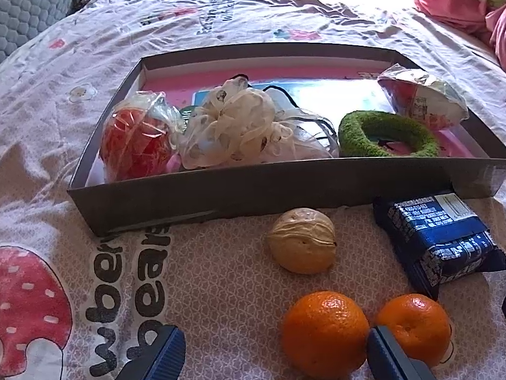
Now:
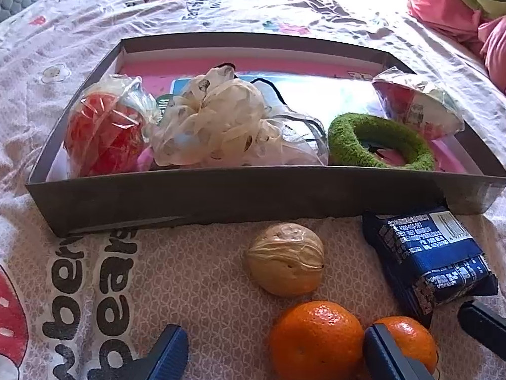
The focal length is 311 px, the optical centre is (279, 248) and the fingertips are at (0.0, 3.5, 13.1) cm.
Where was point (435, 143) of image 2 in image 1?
[442, 132]
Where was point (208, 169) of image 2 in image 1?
[229, 168]
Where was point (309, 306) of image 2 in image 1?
[317, 297]
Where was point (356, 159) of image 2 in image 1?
[363, 151]
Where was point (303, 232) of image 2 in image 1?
[315, 214]
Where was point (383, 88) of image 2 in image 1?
[388, 85]
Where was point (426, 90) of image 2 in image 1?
[427, 83]
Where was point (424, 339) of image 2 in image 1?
[438, 313]
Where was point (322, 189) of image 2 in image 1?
[333, 180]
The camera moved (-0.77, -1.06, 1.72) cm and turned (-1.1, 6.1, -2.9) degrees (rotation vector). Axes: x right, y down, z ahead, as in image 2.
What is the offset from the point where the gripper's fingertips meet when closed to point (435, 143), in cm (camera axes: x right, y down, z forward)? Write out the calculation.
Same point in image 1: (442, 132)
Lens distortion: too large to triangulate
Depth by eye ≈ 23.2 cm
Right of the camera ≈ 13.5 cm
Down from the camera ≈ -9.1 cm
Offset = (right, down, depth) − fingertips = (13.5, -9.1, 23.2) − (0.0, 3.5, 13.1) = (13.5, -12.6, 10.1) cm
Between the fingers? no
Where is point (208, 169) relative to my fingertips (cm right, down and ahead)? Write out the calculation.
Same point in image 1: (229, 168)
Lens distortion: small
With the camera's turn undone = (229, 168) rotated by (1.1, -6.1, 2.9) degrees = (198, 156)
Shift in y = 156 − 169 = -13 px
Pixels from centre = 156 − 248 = -92 px
Depth = (focal length × move down − pixels from centre × move ahead) / shift = (311 × (-1.06) − (-92) × 1.72) / (-13) = (-329.66 − (-158.24)) / (-13) = -171.42 / (-13) = 13.2 cm
Right of the camera ≈ -3.1 cm
Down from the camera ≈ -3.5 cm
Offset = (right, down, depth) − fingertips = (-3.1, -3.5, 13.2) − (0.0, 3.5, 13.1) = (-3.1, -7.0, 0.1) cm
Between the fingers? no
